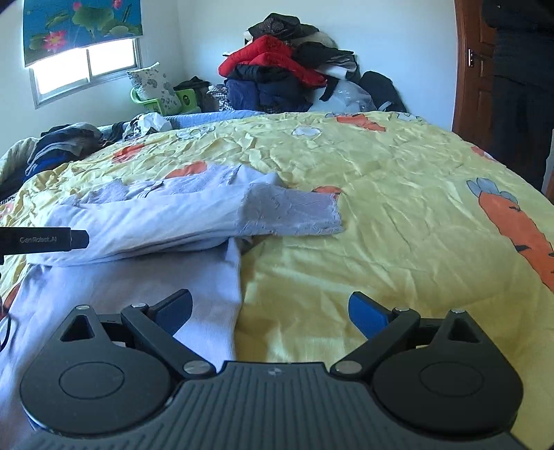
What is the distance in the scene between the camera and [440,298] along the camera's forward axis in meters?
0.165

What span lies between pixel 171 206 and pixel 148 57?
262.4 centimetres

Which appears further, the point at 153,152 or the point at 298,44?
the point at 298,44

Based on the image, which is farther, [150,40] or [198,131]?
[150,40]

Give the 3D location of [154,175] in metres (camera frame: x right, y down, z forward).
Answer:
(-0.210, -0.099, 0.415)

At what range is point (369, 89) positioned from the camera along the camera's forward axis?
1.540 m

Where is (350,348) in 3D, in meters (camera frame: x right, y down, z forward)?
(0.049, 0.074, 0.146)

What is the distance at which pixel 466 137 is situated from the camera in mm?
1463

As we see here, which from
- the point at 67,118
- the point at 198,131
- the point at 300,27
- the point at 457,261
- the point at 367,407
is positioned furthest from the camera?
the point at 67,118

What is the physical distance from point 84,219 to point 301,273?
0.304m

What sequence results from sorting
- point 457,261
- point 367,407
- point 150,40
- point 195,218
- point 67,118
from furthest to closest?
point 150,40
point 67,118
point 195,218
point 457,261
point 367,407

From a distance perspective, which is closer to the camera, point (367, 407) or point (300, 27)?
point (367, 407)

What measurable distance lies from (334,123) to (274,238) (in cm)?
44.5

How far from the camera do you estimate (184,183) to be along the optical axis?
357 millimetres

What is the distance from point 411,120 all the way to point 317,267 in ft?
1.969

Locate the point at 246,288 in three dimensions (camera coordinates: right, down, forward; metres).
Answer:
(-0.020, 0.044, 0.195)

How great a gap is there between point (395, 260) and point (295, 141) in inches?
13.40

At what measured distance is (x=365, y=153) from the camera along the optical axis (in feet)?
1.298

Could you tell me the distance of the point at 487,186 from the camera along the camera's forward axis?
0.284 m

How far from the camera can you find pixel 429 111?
153.4 cm

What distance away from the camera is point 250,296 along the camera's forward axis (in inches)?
7.42

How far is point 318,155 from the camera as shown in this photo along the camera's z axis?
1.332 feet

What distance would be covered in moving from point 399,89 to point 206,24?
1957 mm
